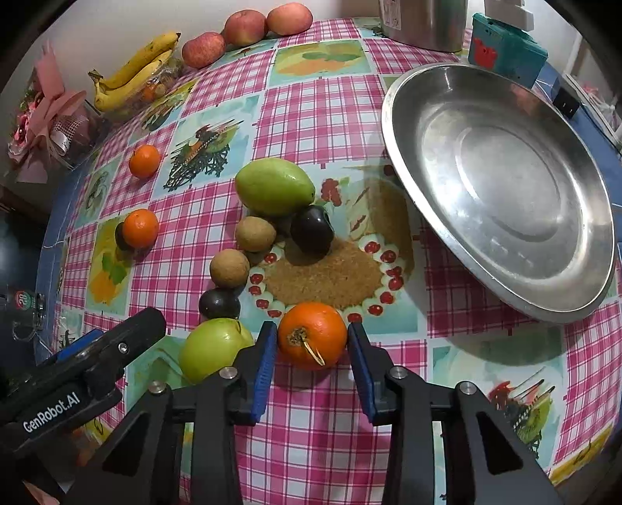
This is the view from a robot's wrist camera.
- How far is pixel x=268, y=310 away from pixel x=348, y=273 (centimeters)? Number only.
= 5.5
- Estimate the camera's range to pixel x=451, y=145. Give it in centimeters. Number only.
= 14.7
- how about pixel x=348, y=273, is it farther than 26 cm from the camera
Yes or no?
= no
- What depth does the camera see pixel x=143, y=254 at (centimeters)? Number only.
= 18.9
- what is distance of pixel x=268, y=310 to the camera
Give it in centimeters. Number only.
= 14.9
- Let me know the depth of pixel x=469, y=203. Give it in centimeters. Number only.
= 13.4
